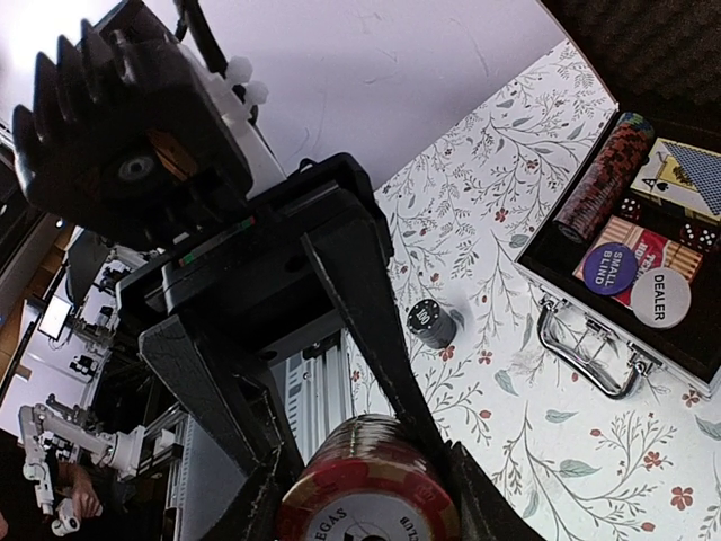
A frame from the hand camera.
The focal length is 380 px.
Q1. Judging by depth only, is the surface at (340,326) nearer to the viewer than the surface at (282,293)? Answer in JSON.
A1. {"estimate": false}

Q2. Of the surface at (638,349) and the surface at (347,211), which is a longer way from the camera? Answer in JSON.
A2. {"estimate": "surface at (638,349)"}

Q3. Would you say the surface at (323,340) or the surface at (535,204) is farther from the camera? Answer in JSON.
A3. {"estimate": "surface at (323,340)"}

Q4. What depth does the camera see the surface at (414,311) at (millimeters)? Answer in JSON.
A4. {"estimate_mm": 382}

